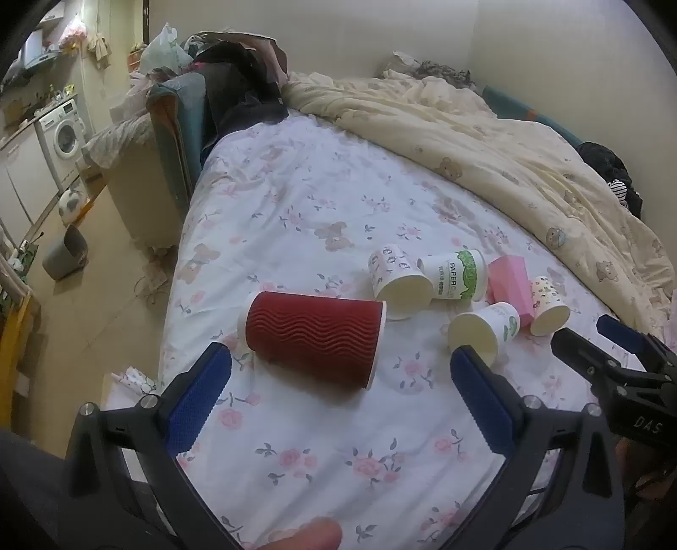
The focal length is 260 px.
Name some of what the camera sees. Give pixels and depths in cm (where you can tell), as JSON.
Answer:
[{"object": "grey bin", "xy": [66, 254]}, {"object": "red ribbed paper cup", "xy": [315, 336], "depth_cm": 21.0}, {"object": "floral bedsheet", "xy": [322, 457], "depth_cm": 18.8}, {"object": "pink faceted cup", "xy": [510, 284], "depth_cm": 31.0}, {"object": "washing machine", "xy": [64, 136]}, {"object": "cream cartoon cup", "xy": [548, 307], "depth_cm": 27.1}]

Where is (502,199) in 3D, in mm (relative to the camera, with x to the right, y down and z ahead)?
(352, -156, 471)

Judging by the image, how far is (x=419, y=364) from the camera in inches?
10.74

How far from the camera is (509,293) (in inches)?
12.05

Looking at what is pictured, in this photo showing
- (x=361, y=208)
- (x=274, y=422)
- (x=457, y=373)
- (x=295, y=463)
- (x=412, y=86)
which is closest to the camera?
(x=457, y=373)

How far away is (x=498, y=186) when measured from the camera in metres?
0.470

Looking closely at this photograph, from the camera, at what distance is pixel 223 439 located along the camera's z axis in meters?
0.175

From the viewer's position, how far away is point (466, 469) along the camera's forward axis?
181 mm

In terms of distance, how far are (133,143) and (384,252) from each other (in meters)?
0.715

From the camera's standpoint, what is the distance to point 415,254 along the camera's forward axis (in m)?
0.390

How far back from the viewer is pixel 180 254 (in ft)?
1.075

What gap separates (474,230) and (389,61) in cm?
143.4

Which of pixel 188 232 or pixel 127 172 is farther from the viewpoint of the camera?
pixel 127 172

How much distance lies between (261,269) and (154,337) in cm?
68.9

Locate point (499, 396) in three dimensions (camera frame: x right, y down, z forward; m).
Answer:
(0.051, 0.040, 0.066)

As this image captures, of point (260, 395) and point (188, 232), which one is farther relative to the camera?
point (188, 232)

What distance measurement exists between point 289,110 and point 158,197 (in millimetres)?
548

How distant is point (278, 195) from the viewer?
429 mm
